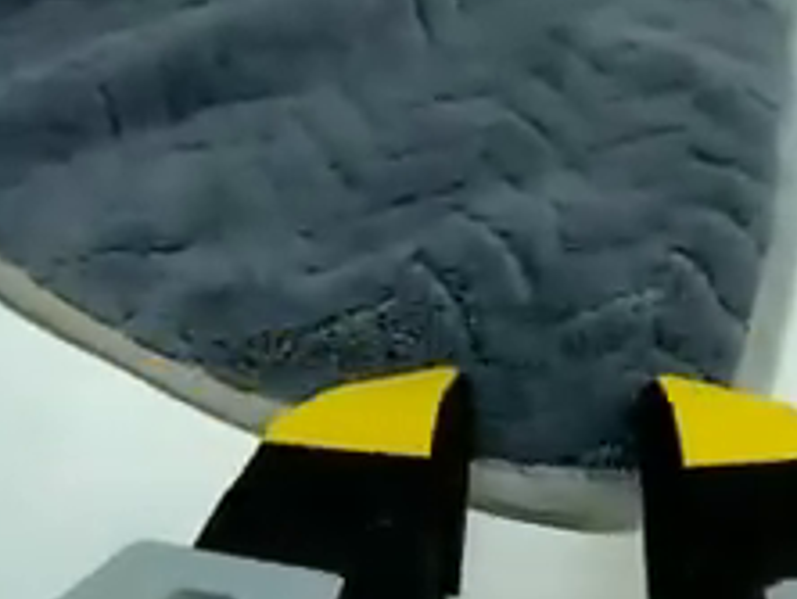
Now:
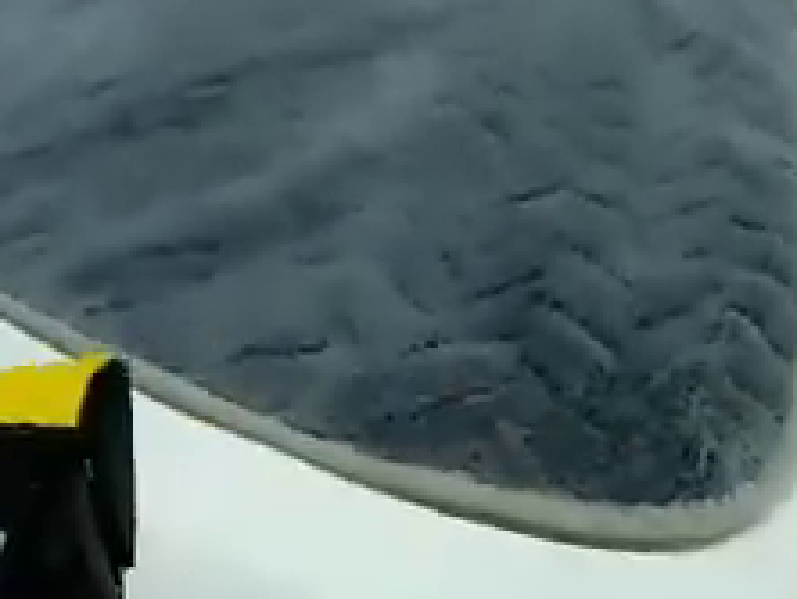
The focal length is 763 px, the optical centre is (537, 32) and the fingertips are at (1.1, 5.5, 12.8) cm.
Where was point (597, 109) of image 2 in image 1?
[551, 19]
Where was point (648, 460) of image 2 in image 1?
[555, 415]
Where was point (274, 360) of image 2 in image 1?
[124, 258]
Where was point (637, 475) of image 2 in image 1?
[539, 431]
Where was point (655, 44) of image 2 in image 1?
out of view
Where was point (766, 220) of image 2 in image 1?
[730, 155]
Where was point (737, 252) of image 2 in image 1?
[692, 187]
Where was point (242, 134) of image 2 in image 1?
[155, 5]
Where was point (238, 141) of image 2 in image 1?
[148, 12]
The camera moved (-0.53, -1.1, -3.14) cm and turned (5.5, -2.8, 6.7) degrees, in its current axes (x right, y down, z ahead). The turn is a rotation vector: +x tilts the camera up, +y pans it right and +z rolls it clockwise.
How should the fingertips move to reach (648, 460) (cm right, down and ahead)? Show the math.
Match in image 1: (555, 415)
Lens distortion: too large to triangulate
Estimated depth ≈ 14.2 cm
Right of the camera ≈ 2.4 cm
Down from the camera ≈ 9.1 cm
Offset = (right, down, depth) − fingertips = (2.4, 9.1, 14.2) − (1.1, 5.5, 12.8) = (1.3, 3.6, 1.4) cm
Between the fingers? no
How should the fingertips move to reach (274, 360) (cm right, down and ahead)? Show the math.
Match in image 1: (124, 258)
Lens distortion: too large to triangulate
Estimated depth ≈ 16.6 cm
Right of the camera ≈ -6.4 cm
Down from the camera ≈ 8.0 cm
Offset = (right, down, depth) − fingertips = (-6.4, 8.0, 16.6) − (1.1, 5.5, 12.8) = (-7.5, 2.5, 3.8) cm
Between the fingers? no
